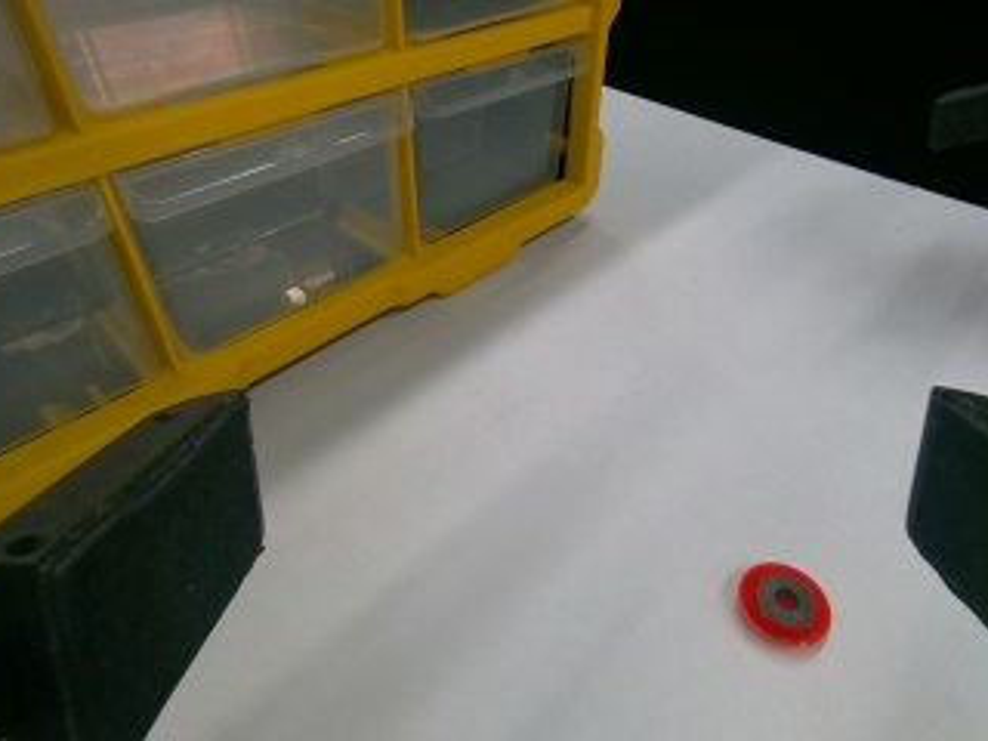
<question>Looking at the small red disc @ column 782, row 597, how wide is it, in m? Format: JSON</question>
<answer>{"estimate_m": 0.029}</answer>
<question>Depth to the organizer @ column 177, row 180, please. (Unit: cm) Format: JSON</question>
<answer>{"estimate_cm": 21.5}</answer>
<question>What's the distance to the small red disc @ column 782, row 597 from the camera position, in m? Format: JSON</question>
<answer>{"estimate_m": 0.217}</answer>
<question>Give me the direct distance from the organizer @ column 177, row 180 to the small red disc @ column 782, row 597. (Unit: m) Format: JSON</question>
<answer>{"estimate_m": 0.238}</answer>
